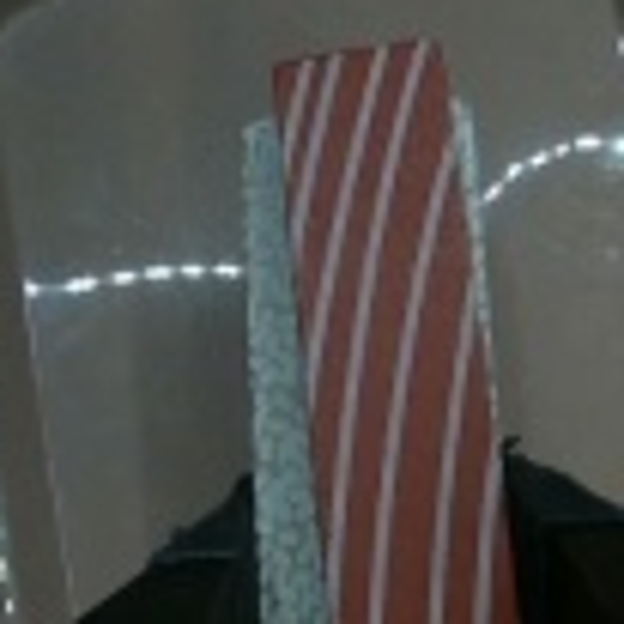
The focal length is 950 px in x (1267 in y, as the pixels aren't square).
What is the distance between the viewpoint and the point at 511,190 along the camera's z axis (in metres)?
0.191

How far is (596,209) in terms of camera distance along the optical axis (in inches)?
7.47

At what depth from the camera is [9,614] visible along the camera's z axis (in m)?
0.167

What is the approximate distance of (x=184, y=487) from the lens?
7.08 inches

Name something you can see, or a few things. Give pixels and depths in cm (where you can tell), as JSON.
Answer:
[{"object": "salmon sushi", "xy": [390, 372]}, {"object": "pink tray", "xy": [57, 130], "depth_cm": 19.6}]

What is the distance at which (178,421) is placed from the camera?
0.599ft

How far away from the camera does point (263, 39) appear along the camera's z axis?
0.653 feet

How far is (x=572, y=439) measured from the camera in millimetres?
180

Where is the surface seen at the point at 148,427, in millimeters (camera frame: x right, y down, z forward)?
(-31, 17, 182)

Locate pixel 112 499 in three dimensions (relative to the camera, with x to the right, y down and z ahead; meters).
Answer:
(-0.037, 0.027, 0.179)

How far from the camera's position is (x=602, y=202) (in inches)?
7.48
